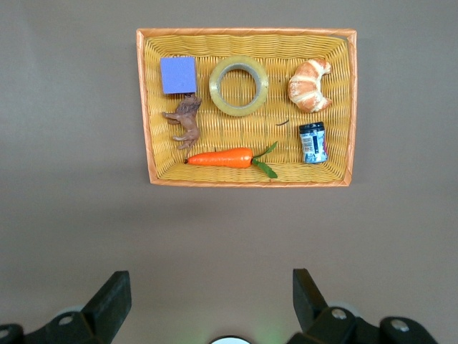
A curtain drawn across the picture starting from the left side would cover which first, the small dark jar near (313,142) or the brown toy animal near (186,120)?
the brown toy animal

From the camera's view, which of right or left makes the statement 'the brown toy animal near (186,120) lies to the ___ of the small dark jar near (313,142)' untrue?
right

